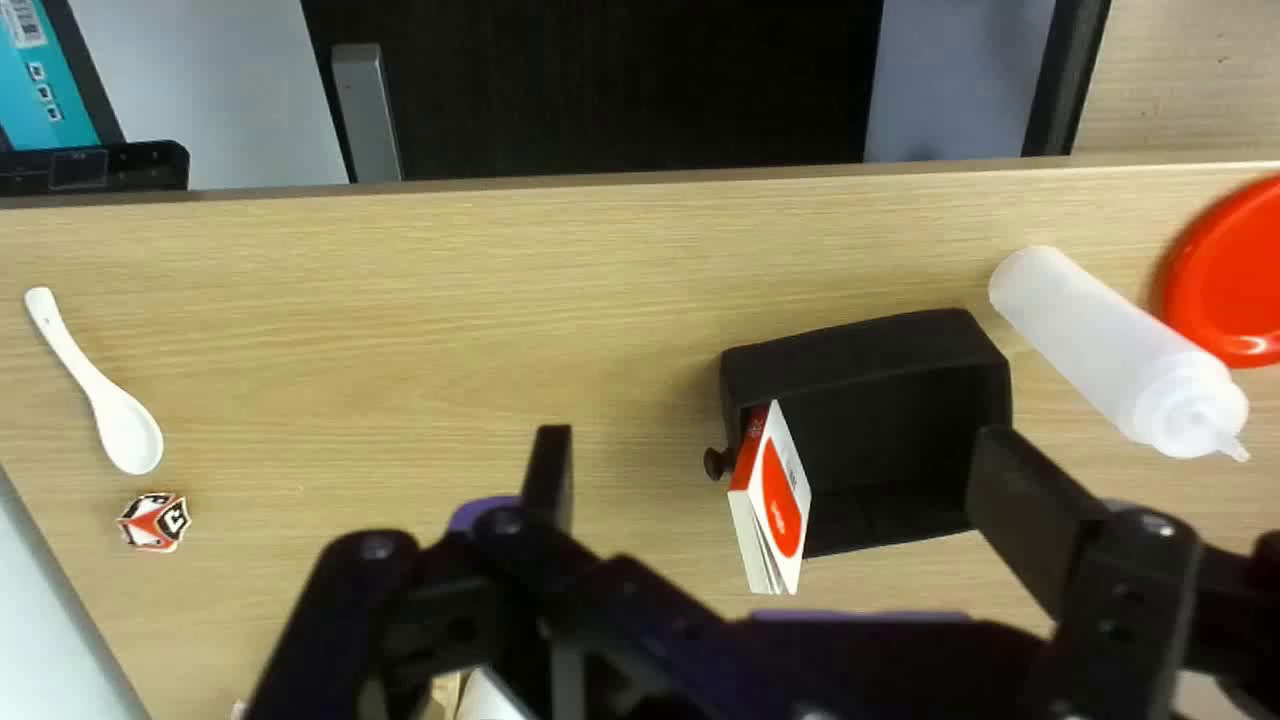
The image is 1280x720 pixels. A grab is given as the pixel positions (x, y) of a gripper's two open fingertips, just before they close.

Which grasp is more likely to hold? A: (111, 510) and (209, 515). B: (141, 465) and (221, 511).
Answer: A

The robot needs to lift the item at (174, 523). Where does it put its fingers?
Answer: [[122, 490], [202, 533]]

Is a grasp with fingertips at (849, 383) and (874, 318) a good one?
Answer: Yes

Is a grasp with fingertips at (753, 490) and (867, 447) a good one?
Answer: No

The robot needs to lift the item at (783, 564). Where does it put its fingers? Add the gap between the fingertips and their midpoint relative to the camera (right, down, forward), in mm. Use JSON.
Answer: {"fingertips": [[701, 504], [818, 460]], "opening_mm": 79, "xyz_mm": [75, 75, 462]}

